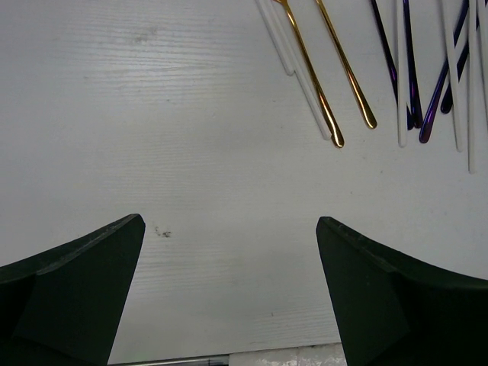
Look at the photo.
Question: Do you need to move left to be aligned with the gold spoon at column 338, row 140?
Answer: no

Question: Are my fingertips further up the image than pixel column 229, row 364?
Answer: yes

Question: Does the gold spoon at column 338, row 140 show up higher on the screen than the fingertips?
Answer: yes

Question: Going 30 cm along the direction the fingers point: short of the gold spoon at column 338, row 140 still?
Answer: no

